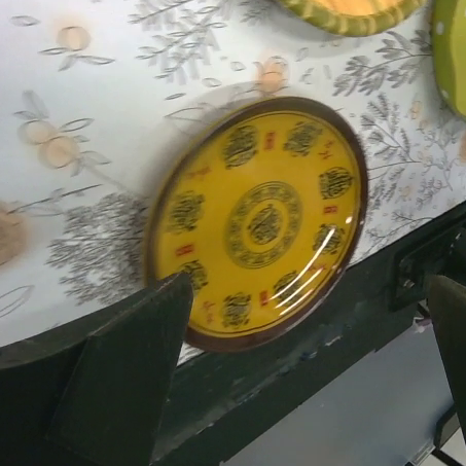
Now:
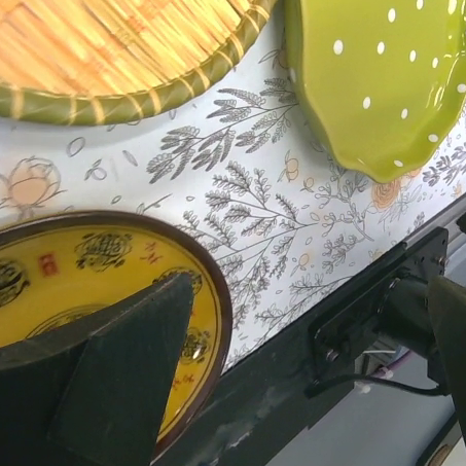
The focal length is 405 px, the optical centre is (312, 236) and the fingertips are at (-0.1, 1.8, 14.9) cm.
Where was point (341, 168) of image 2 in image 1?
[449, 116]
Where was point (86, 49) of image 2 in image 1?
out of view
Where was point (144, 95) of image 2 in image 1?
[366, 19]
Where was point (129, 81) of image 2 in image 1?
[357, 7]
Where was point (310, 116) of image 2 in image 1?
[442, 65]
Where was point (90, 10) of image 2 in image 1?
out of view
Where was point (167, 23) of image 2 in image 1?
out of view
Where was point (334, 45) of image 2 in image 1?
out of view
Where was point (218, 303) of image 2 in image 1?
[358, 207]
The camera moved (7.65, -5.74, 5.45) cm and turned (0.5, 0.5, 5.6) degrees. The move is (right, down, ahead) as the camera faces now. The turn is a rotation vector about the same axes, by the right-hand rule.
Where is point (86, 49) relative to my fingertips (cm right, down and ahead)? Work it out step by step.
In image 1: out of view, so can't triangulate
Depth by eye ≈ 13.6 cm
Right of the camera ≈ -7.7 cm
Down from the camera ≈ -6.4 cm
Offset = (right, down, depth) - fingertips = (-7.7, -6.4, 13.6) - (-0.1, 1.8, 14.9) = (-7.6, -8.2, -1.3) cm
Between the fingers? no
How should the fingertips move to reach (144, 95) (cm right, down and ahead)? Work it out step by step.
In image 1: (366, 19)
Lens distortion: small
Without the rotation = (366, 19) rotated by (-0.5, -0.5, -5.6) degrees = (341, 20)
Shift in x = 341 - 144 = 197 px
Pixels from centre = 341 - 312 = 29 px
Depth = (focal length · move right - pixels from centre · move ahead) / shift = (405 · 7.65 - 29 · 5.45) / 197 = (3098.25 - 158.05) / 197 = 2940.2 / 197 = 14.9 cm
Right of the camera = (x - centre x) · depth / focal length = (144 - 312) · 14.9 / 405 = -6.2 cm
Down from the camera = (y - centre y) · depth / focal length = (95 - 236) · 14.9 / 405 = -5.2 cm
Offset = (right, down, depth) - fingertips = (-6.2, -5.2, 14.9) - (-0.1, 1.8, 14.9) = (-6.1, -7.0, 0.0) cm
Between the fingers? no
